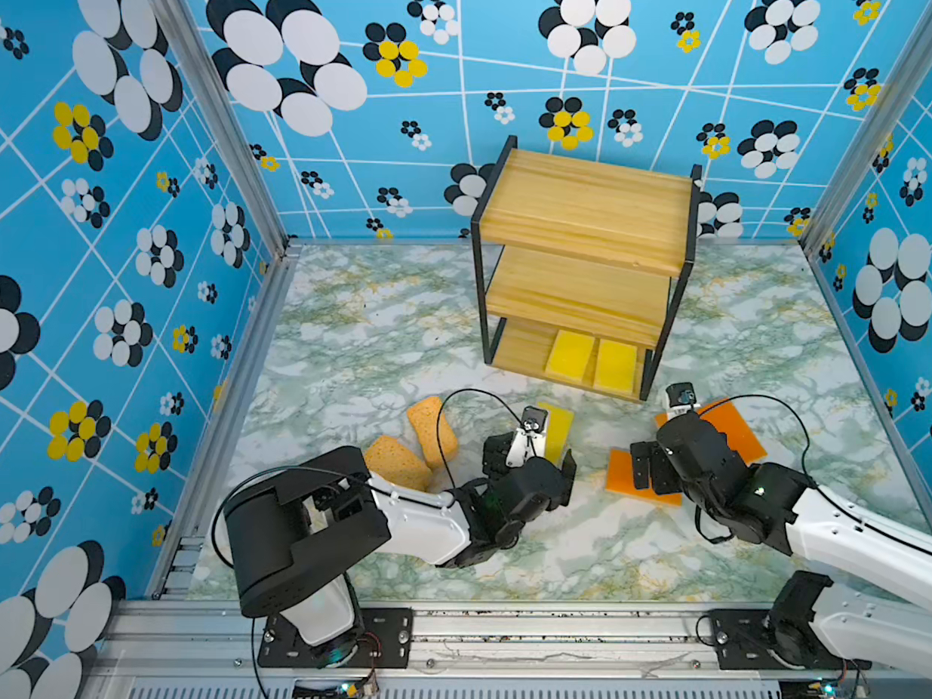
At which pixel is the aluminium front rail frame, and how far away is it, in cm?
(475, 660), 73.9 cm
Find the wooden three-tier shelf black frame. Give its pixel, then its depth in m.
(564, 244), 0.755 m
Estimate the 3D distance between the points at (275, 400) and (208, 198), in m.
0.385
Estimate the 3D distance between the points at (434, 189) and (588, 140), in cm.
33.6
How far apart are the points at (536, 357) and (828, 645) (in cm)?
57.9
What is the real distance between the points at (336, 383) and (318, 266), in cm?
30.2
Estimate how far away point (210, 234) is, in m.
1.014
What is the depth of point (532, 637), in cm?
76.9
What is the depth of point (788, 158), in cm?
109.9
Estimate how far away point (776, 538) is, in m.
0.578
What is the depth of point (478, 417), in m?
0.970
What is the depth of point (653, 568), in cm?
81.5
